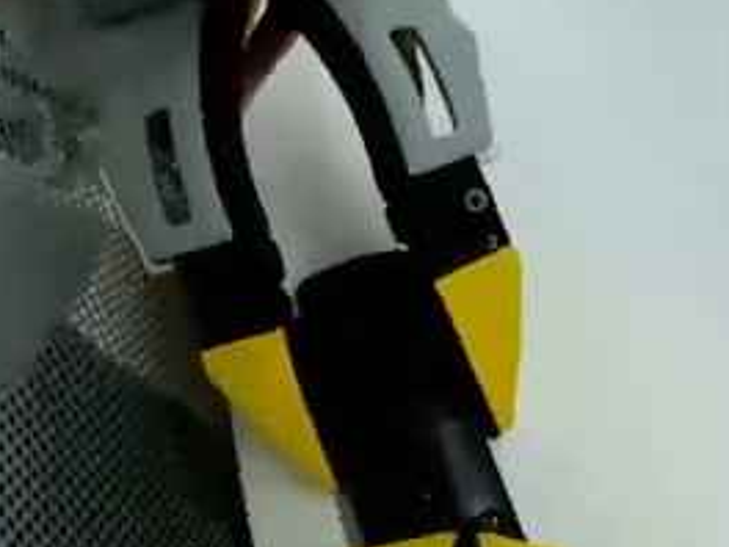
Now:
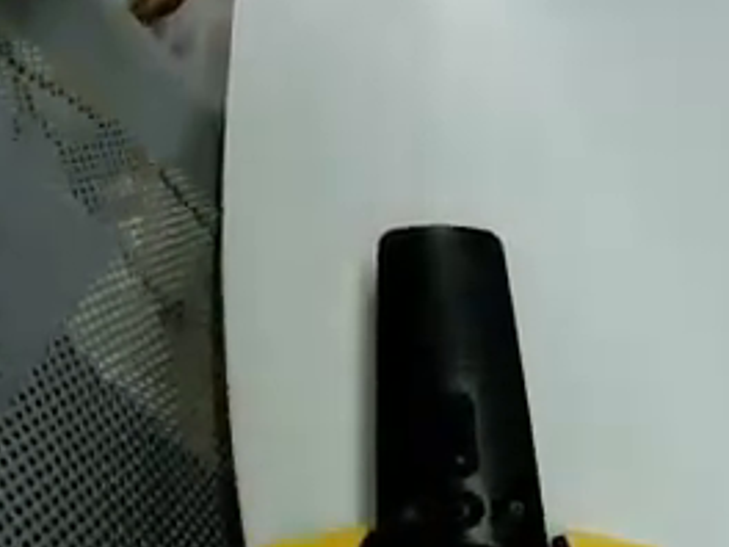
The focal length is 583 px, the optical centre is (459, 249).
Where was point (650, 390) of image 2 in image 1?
[641, 391]
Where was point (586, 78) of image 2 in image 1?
[582, 55]
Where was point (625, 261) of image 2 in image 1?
[619, 256]
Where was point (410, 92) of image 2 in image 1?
hidden
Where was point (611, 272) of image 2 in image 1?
[605, 268]
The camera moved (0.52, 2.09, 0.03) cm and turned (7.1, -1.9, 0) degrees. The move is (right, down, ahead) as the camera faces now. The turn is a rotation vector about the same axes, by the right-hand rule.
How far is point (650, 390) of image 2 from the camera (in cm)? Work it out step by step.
In image 1: (641, 391)
Lens distortion: too large to triangulate
Estimated depth ≈ 14.9 cm
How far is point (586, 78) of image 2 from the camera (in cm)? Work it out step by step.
In image 1: (582, 55)
Lens distortion: too large to triangulate
Estimated depth ≈ 24.4 cm
